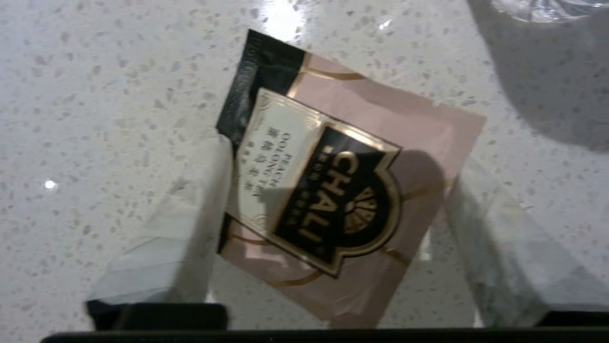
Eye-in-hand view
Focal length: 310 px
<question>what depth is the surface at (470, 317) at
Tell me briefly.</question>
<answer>11.9 cm from the camera.</answer>
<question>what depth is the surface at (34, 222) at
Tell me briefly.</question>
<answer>11.9 cm from the camera.</answer>
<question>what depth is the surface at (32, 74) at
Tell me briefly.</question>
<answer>12.7 cm from the camera.</answer>
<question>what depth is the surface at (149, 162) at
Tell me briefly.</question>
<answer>12.7 cm from the camera.</answer>
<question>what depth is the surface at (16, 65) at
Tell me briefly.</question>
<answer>12.6 cm from the camera.</answer>
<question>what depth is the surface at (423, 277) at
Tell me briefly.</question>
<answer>11.4 cm from the camera.</answer>
